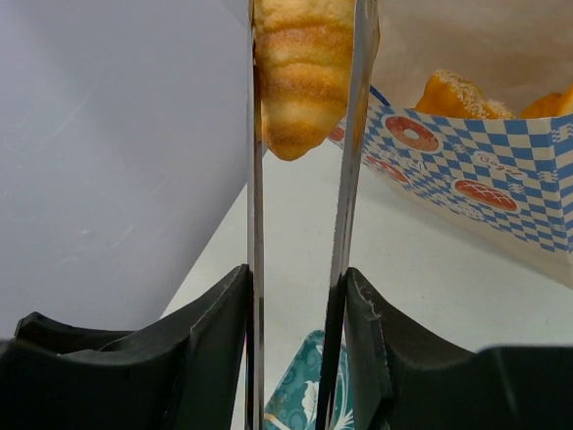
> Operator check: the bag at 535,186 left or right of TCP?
right
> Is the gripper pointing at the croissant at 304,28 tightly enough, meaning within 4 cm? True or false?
false
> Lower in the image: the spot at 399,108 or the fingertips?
the fingertips
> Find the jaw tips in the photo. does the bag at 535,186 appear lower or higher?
higher
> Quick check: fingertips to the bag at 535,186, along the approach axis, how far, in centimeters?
about 10 cm
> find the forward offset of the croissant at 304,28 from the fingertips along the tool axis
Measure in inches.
about 3 in
